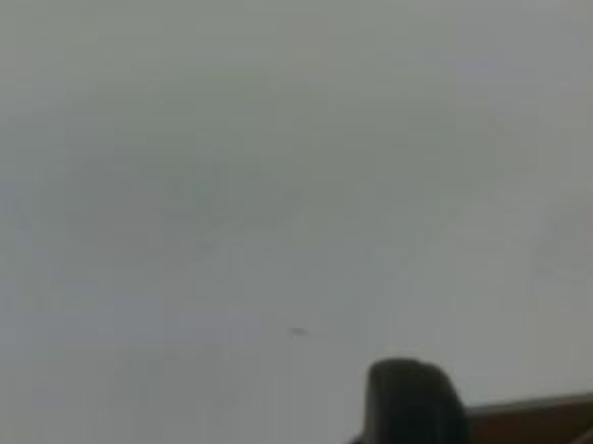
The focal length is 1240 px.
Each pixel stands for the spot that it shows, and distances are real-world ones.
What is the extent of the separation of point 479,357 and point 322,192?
0.08 meters

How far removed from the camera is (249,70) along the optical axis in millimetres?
484

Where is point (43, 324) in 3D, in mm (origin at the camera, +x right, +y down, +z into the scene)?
(-91, 37, 447)

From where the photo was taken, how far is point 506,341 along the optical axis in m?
0.45

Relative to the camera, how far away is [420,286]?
45.9cm

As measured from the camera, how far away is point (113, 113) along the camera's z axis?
0.47 metres

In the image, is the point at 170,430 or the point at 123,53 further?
the point at 123,53

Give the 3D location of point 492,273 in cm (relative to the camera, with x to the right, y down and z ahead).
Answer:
(7.1, 1.9, 46.2)

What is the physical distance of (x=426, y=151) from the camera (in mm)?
477

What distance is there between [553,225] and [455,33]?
0.280ft

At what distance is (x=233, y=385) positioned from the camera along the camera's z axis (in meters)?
0.44

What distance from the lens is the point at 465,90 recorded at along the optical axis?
48.6 centimetres

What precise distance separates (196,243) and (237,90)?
64mm

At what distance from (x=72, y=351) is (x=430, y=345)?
0.13m

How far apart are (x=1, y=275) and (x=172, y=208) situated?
0.222ft

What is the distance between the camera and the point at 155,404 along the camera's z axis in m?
0.44

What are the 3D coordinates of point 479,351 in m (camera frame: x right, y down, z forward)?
(0.065, 0.046, 0.452)

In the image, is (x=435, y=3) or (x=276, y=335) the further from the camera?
(x=435, y=3)

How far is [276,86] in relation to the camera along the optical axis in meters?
0.48

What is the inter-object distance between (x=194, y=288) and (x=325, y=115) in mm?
85
